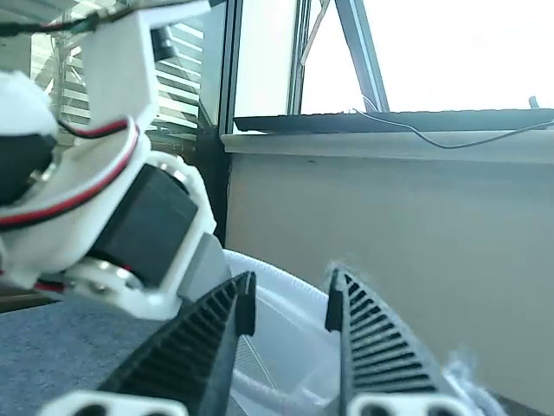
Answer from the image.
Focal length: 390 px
Q: The pale wall at (389, 226) is how far from the camera?
A: 48.1 cm
Q: What's the distance to the surface at (259, 107) from the camera position?
A: 73.3 cm
Q: What distance is the surface at (445, 159) from the camera at?
A: 40.4 cm
Q: what depth is the surface at (256, 62) at
A: 71.6 cm
Q: Is the camera closer to the surface at (513, 353) than to the surface at (191, 240)? True or false?
A: false
Q: What distance separates the surface at (513, 353) from the pale wall at (389, 226)?
A: 18.3 cm
Q: Quick one: depth of the surface at (538, 306)?
A: 37.8 cm
